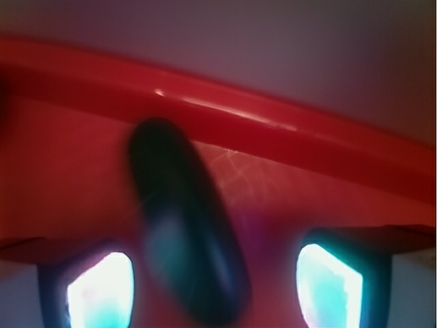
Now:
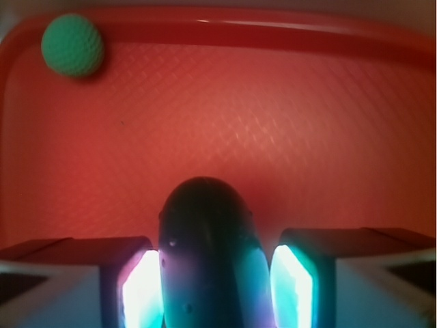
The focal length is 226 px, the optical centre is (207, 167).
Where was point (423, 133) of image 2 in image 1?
out of view
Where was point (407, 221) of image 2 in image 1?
out of view
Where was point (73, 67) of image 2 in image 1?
out of view
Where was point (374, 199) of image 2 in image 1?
out of view
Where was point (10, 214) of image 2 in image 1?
out of view
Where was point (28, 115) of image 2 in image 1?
out of view
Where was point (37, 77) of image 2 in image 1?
out of view
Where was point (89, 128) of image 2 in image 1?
out of view
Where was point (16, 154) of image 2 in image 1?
out of view
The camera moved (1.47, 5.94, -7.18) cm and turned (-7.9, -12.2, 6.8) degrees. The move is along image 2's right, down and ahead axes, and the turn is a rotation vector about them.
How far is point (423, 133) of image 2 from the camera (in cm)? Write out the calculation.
Match in image 1: out of view, so can't triangulate
Estimated depth ≈ 13.3 cm
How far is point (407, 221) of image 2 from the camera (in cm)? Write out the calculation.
Match in image 1: out of view, so can't triangulate
Estimated depth ≈ 13.9 cm
